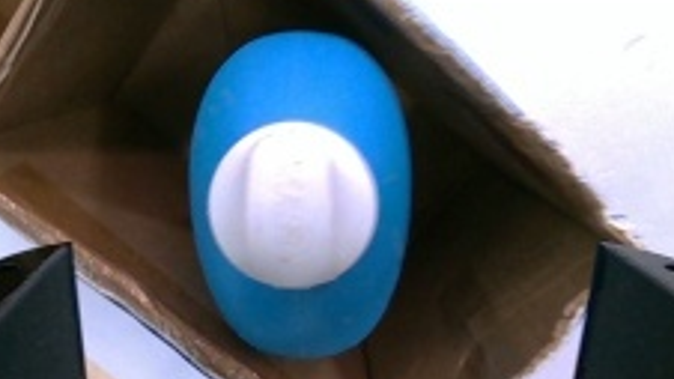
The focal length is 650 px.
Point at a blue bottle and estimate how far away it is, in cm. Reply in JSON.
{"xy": [299, 138], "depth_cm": 12.2}
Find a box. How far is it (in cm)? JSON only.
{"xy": [31, 31], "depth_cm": 14.8}
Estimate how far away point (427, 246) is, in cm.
29.5
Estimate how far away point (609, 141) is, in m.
0.304
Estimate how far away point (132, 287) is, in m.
0.167
